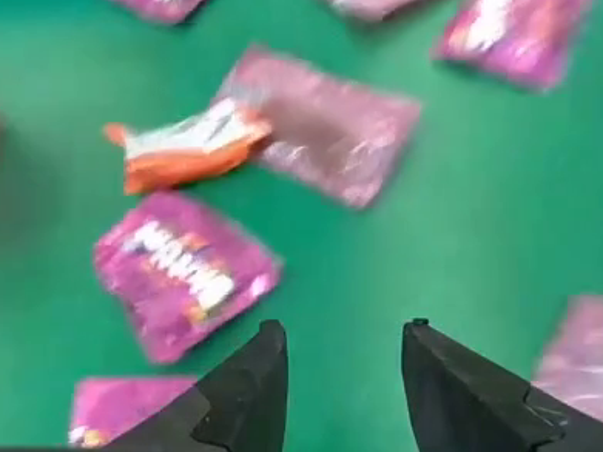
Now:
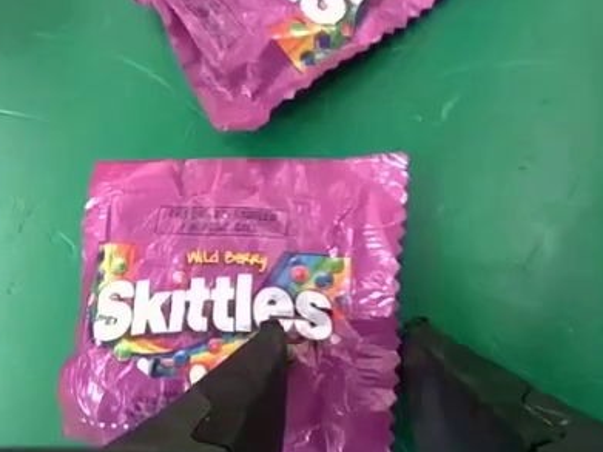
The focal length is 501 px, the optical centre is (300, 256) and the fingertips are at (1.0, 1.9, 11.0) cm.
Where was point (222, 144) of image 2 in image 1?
[156, 371]
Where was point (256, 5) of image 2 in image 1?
[174, 296]
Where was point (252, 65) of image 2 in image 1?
[171, 327]
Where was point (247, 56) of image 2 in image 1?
[169, 322]
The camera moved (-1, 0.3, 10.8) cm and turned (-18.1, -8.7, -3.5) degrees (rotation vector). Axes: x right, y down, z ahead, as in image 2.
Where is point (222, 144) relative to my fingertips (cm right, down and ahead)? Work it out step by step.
In image 1: (156, 371)
Lens distortion: small
Corrected for the turn = (156, 371) rotated by (18.1, 8.7, 3.5) degrees = (236, 203)
Shift in y = 203 - 144 = 59 px
Pixels from centre = 203 - 256 = -53 px
Depth = (focal length * move down - pixels from centre * move ahead) / shift = (501 * 0.3 - (-53) * 10.8) / 59 = (150.3 - (-572.4)) / 59 = 722.7 / 59 = 12.2 cm
Right of the camera = (x - centre x) * depth / focal length = (222 - 300) * 12.2 / 501 = -1.9 cm
Down from the camera = (y - centre y) * depth / focal length = (144 - 256) * 12.2 / 501 = -2.7 cm
Offset = (right, down, depth) - fingertips = (-1.9, -2.7, 12.2) - (1.0, 1.9, 11.0) = (-2.9, -4.6, 1.2) cm
If I closed now, would that point be between the fingertips? no
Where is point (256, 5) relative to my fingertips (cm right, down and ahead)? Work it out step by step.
In image 1: (174, 296)
Lens distortion: small
Corrected for the turn = (174, 296) rotated by (18.1, 8.7, 3.5) degrees = (253, 131)
Shift in y = 131 - 5 = 126 px
Pixels from centre = 131 - 256 = -125 px
Depth = (focal length * move down - pixels from centre * move ahead) / shift = (501 * 0.3 - (-125) * 10.8) / 126 = (150.3 - (-1350)) / 126 = 1500.3 / 126 = 11.9 cm
Right of the camera = (x - centre x) * depth / focal length = (256 - 300) * 11.9 / 501 = -1.0 cm
Down from the camera = (y - centre y) * depth / focal length = (5 - 256) * 11.9 / 501 = -6.0 cm
Offset = (right, down, depth) - fingertips = (-1.0, -6.0, 11.9) - (1.0, 1.9, 11.0) = (-2.0, -7.9, 0.9) cm
If I closed now, would that point be between the fingertips? no
